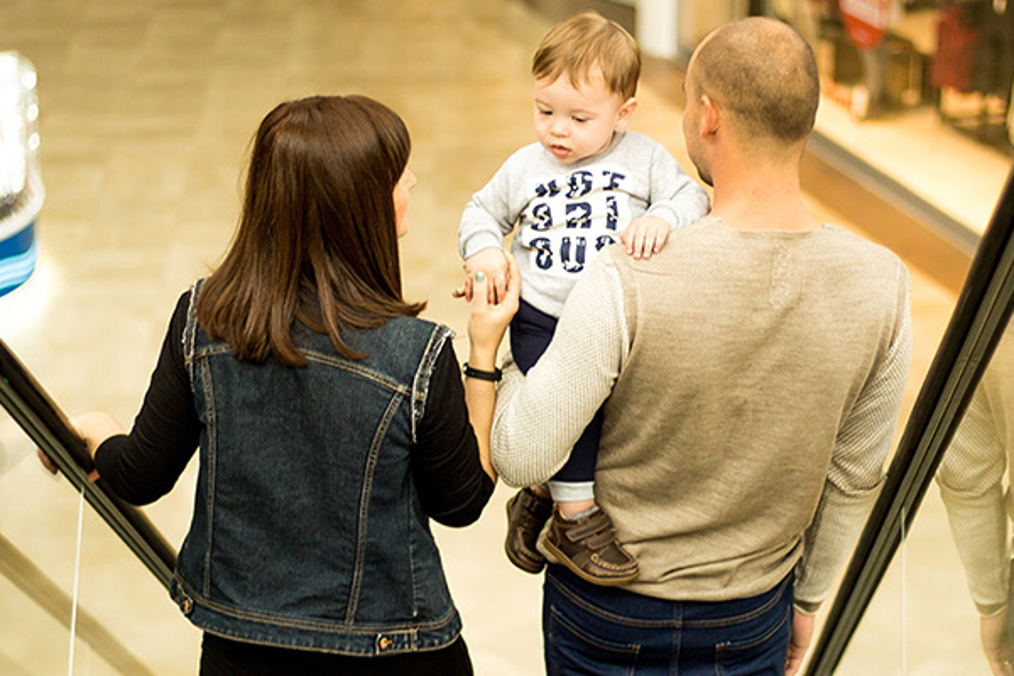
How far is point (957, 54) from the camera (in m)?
6.305
